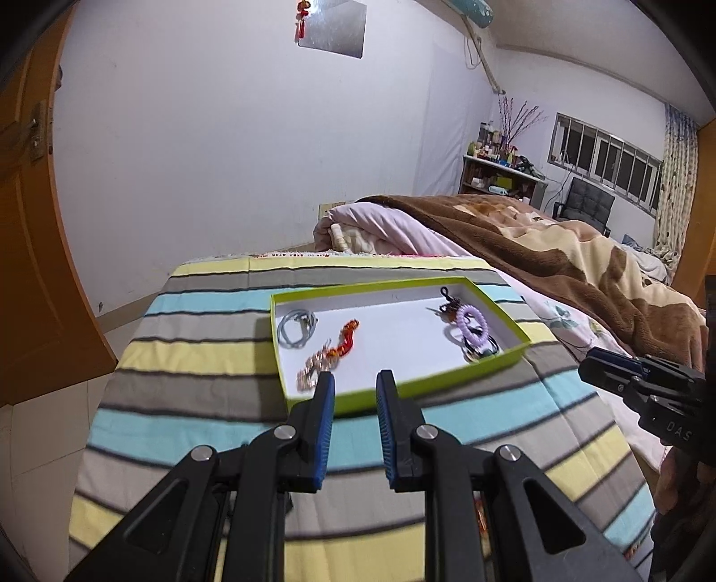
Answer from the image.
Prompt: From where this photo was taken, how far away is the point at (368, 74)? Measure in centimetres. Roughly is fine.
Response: 112 cm

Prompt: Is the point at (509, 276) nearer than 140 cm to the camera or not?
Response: yes

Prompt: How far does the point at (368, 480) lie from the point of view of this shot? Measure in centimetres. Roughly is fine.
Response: 18 cm

